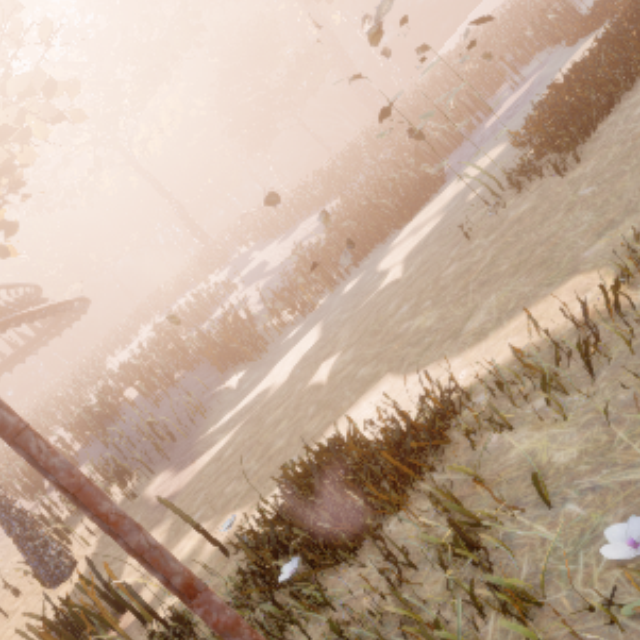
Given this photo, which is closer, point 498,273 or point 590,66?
point 498,273

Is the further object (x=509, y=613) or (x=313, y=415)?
(x=313, y=415)

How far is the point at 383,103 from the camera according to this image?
58191mm

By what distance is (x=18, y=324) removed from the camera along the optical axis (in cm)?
2045

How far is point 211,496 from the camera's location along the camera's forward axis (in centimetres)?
1181

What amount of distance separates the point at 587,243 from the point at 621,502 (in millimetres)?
4345

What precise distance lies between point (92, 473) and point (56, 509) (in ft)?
7.57

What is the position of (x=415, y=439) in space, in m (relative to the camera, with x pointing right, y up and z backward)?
(0.78, -1.05, -5.92)

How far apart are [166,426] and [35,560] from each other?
5.08 metres

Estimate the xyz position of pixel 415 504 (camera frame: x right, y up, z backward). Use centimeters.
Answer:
(70, -144, -525)

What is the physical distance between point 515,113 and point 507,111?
215 cm

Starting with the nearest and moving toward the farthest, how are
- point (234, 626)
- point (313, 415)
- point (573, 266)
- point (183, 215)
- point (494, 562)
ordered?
point (234, 626), point (494, 562), point (573, 266), point (313, 415), point (183, 215)

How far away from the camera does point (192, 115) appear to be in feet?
236

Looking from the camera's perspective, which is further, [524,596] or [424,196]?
[424,196]

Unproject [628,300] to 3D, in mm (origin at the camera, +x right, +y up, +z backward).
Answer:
(2457, 120, -5935)

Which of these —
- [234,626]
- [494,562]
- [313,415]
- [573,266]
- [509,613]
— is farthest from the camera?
[313,415]

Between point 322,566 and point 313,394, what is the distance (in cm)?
631

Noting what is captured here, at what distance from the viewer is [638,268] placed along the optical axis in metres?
6.06

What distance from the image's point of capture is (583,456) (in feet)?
14.5

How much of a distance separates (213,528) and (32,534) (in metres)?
6.94

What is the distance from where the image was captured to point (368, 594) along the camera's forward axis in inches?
168

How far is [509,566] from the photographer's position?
13.0 feet

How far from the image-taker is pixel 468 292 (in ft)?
30.3
